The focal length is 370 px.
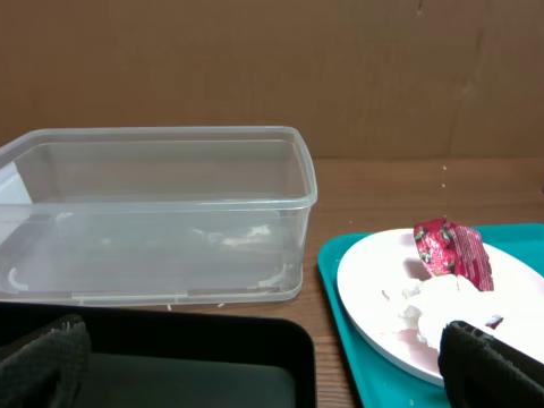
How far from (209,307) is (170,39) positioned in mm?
394

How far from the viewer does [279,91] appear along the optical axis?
22.32 inches

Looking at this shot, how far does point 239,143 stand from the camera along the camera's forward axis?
0.438m

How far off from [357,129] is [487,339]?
55.1 cm

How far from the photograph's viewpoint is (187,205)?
279 millimetres

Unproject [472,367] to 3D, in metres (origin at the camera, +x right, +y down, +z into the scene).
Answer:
(0.045, 0.037, 0.082)

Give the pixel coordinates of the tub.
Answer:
(129, 204)

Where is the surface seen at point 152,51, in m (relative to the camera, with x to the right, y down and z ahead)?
(-0.174, -0.222, 0.531)

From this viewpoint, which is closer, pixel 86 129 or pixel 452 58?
pixel 86 129

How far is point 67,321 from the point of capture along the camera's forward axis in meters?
0.086

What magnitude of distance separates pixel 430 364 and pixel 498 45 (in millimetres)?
497

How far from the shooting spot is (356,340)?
0.964ft

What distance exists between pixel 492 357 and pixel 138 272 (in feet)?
0.970

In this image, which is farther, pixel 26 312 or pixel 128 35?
pixel 128 35

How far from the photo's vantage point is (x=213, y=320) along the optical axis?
261mm

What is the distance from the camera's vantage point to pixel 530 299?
1.067 ft

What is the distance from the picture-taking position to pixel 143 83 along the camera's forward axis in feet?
1.816
